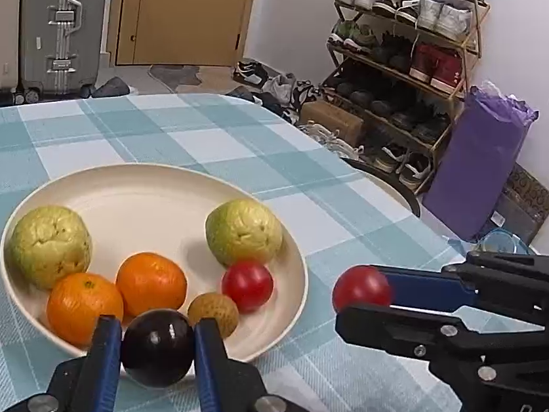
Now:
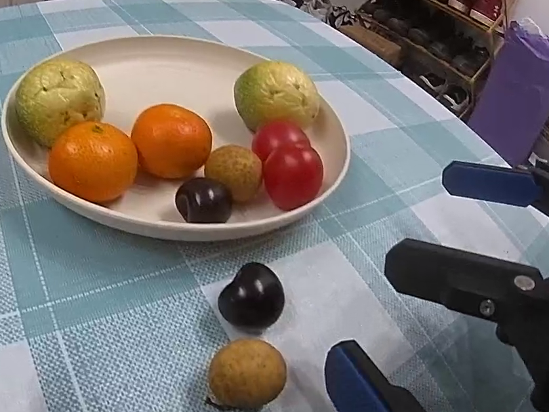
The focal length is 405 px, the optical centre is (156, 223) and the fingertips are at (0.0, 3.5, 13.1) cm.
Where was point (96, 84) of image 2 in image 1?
[85, 233]
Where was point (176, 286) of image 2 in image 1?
out of view
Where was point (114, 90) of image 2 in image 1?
[97, 228]
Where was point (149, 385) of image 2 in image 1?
out of view
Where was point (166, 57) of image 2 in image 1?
[143, 185]
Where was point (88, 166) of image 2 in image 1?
[83, 319]
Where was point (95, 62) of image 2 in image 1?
[79, 194]
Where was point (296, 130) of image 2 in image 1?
[261, 269]
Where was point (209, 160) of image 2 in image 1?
[185, 307]
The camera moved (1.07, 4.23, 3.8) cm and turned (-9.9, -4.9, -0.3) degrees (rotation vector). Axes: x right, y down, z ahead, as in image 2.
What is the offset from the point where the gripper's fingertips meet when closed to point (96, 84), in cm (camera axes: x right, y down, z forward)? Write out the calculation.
Same point in image 1: (85, 233)
Lens distortion: too large to triangulate
Estimated depth ≈ 22.5 cm
Right of the camera ≈ -3.5 cm
Down from the camera ≈ -8.2 cm
From the fingertips = (right, down, depth) - fingertips = (-3.5, -8.2, 22.5) - (0.0, 3.5, 13.1) = (-3.5, -11.7, 9.4) cm
Between the fingers? no
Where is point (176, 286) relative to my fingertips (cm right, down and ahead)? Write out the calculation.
Same point in image 1: out of view, so can't triangulate
Estimated depth ≈ 19.1 cm
Right of the camera = (x - centre x) * depth / focal length = (176 - 156) * 19.1 / 405 = 0.9 cm
Down from the camera = (y - centre y) * depth / focal length = (286 - 223) * 19.1 / 405 = 3.0 cm
From the fingertips = (right, down, depth) - fingertips = (0.9, 3.0, 19.1) - (0.0, 3.5, 13.1) = (0.9, -0.5, 6.0) cm
Between the fingers? no
